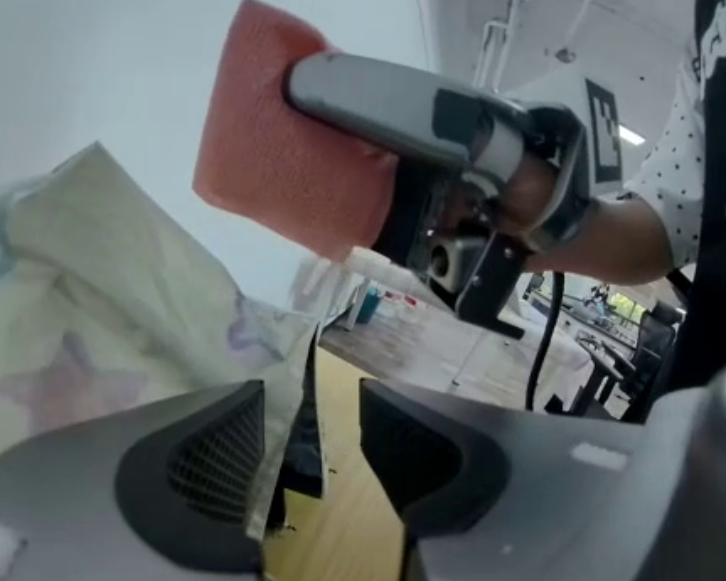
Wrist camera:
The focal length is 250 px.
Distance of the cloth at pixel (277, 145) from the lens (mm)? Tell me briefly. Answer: Estimated at 107 millimetres.
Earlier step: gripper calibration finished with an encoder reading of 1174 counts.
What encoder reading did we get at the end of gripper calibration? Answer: It was 1174 counts.
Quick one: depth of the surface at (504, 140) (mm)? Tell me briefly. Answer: The camera is 117 millimetres from the surface at (504, 140).
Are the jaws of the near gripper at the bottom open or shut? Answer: They're open, with a gap between the two black pads.
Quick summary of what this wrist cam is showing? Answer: A gripper's jaws are in the foreground by a pale star-patterned fabric, while a person's arm with another gripper device holds a reddish soft item above, with an office-like room behind.
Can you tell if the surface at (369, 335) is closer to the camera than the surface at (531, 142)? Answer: Nope
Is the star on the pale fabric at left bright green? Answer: No, that star is a pinkish-red colour.
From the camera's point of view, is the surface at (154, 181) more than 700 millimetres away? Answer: Nope
